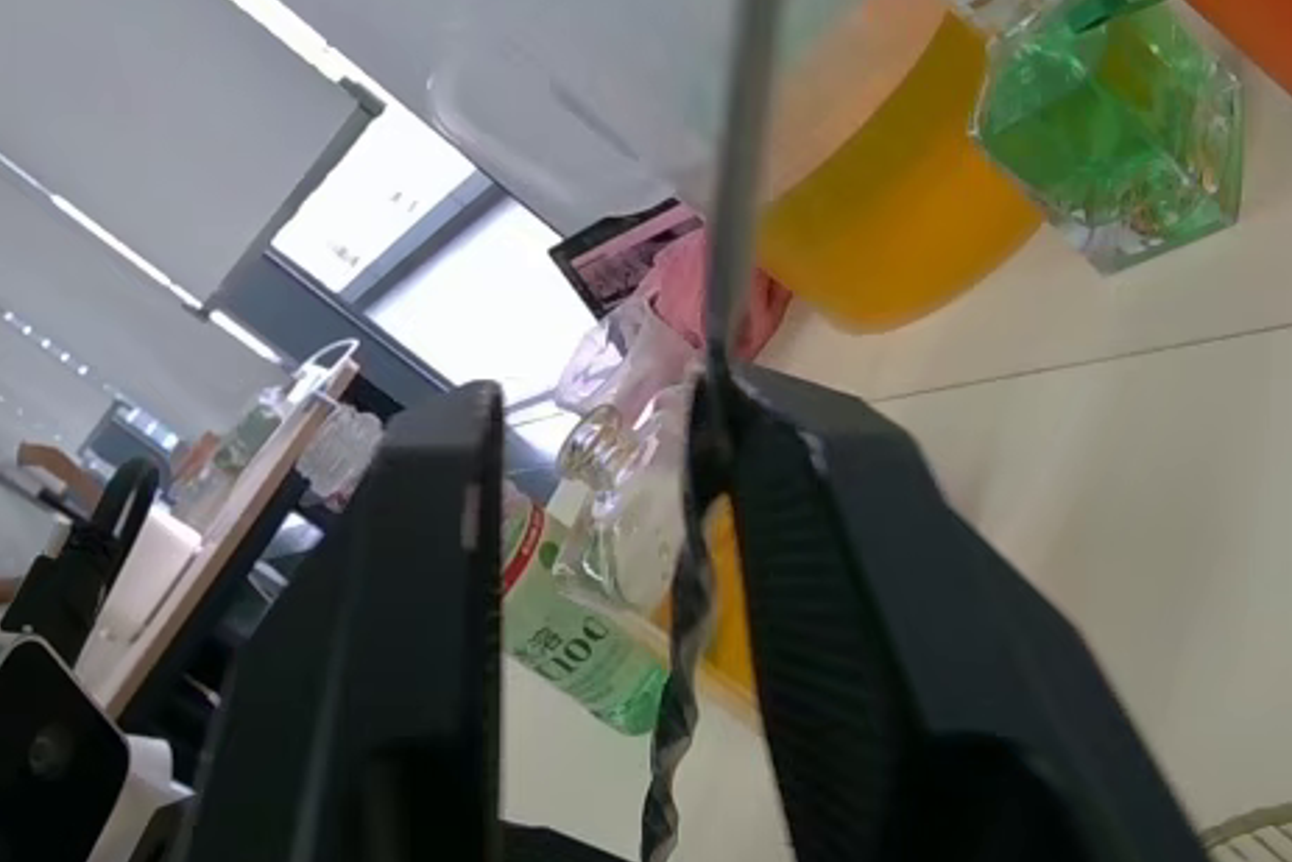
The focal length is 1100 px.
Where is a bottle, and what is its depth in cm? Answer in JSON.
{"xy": [1109, 112], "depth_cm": 39.0}
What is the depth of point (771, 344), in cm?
67.2
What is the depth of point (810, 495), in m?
0.07
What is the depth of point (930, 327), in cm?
52.6
